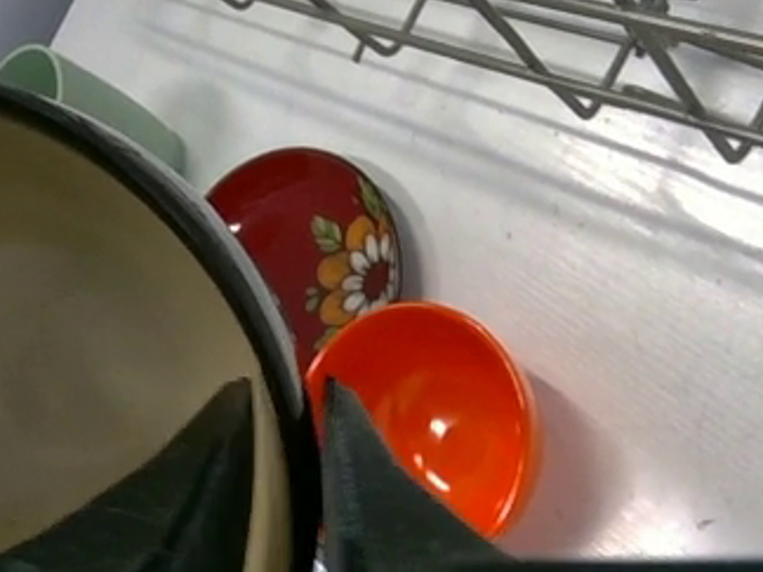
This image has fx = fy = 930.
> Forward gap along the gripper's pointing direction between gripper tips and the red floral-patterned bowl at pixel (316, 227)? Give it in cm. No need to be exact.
26
